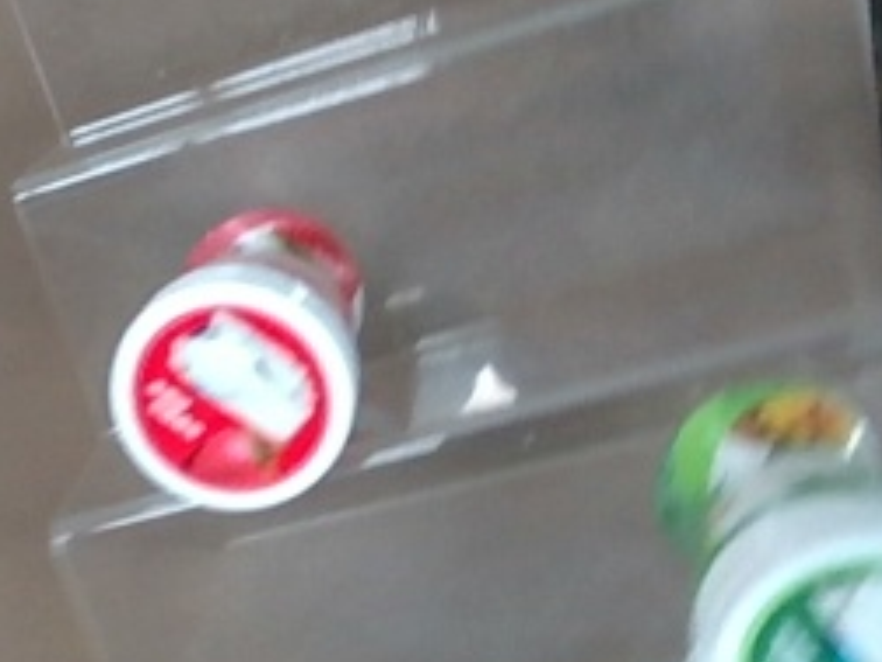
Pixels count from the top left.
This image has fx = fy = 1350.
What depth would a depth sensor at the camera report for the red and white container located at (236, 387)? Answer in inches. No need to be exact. 12 in.
